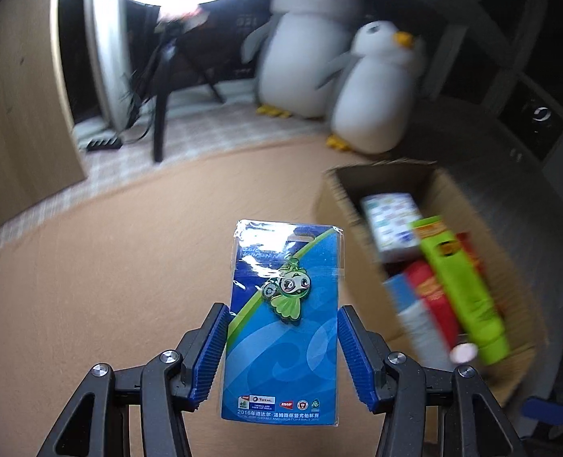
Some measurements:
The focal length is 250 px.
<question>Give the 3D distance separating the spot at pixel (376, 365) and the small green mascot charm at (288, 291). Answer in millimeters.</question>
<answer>58 mm</answer>
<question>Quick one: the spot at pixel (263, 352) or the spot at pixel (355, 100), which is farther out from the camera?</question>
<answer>the spot at pixel (355, 100)</answer>
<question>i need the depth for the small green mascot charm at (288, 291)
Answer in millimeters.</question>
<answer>118 mm</answer>
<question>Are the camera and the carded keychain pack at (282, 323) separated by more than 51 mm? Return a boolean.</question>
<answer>true</answer>
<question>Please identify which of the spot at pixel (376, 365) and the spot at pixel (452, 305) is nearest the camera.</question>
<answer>the spot at pixel (376, 365)</answer>
